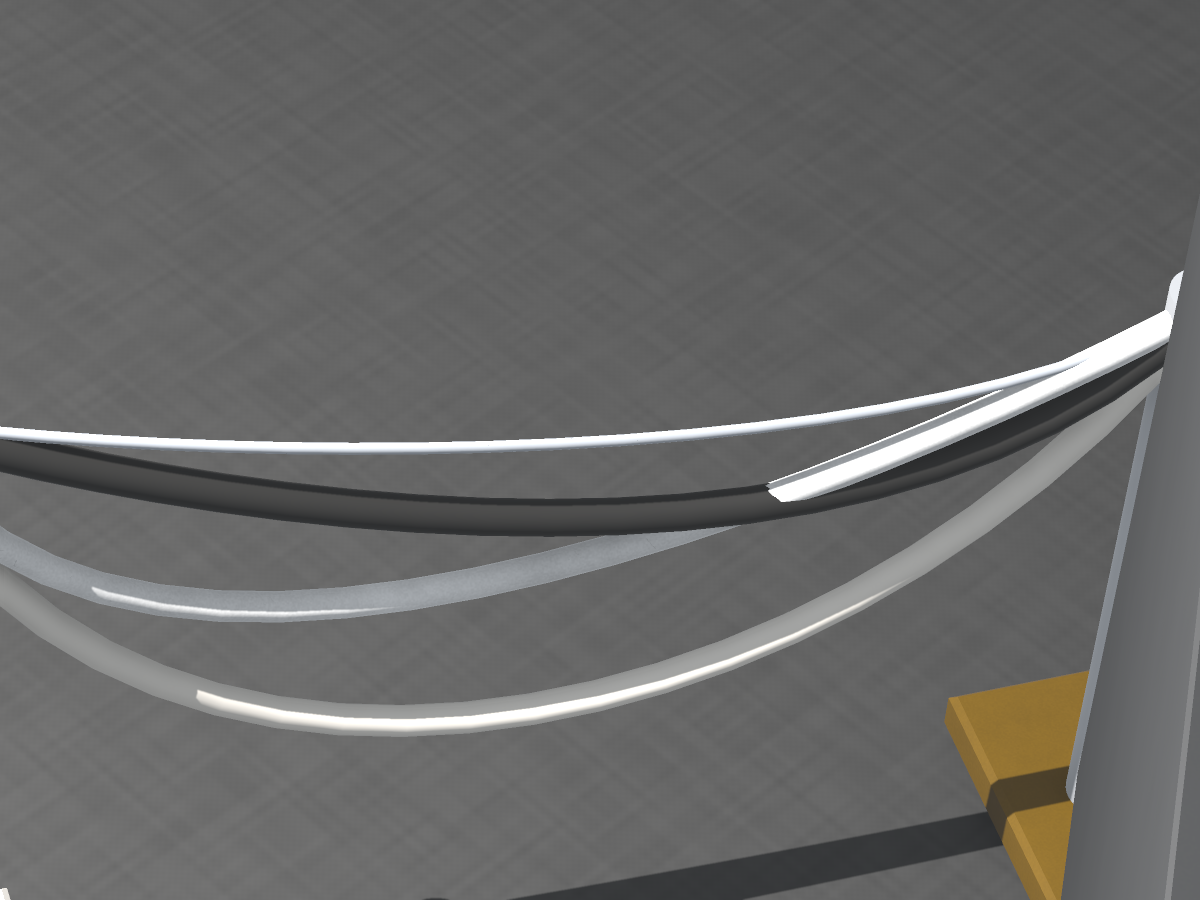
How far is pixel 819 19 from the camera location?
5.663 feet

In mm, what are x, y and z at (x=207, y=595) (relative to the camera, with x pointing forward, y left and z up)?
(1276, 102, -38)

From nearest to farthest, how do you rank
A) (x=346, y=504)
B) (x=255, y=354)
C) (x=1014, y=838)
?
(x=346, y=504) < (x=1014, y=838) < (x=255, y=354)

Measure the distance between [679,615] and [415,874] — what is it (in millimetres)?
134

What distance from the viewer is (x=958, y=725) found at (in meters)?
1.48

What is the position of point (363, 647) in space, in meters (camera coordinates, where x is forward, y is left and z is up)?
(1.500, 0.072, -0.060)

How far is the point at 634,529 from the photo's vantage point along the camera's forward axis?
130.3cm

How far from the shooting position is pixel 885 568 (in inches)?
53.37

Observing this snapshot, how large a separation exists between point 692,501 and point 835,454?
270mm

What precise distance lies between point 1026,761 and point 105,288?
0.35 metres

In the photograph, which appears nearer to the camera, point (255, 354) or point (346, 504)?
point (346, 504)

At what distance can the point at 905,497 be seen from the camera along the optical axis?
1.56m

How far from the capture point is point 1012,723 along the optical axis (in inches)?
58.14

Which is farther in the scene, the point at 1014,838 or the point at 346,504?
the point at 1014,838

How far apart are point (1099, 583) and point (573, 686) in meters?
0.25

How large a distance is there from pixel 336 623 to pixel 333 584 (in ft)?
0.05

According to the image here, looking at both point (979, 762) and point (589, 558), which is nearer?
point (589, 558)

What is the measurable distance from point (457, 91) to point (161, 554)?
24.2 cm

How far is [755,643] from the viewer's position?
1.36m

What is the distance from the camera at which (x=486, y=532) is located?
1286 mm

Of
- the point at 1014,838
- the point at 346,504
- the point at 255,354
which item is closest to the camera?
the point at 346,504

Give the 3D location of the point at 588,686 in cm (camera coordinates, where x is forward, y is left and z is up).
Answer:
(135.3, 0.3, -6.5)

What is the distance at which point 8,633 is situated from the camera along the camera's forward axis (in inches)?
58.83
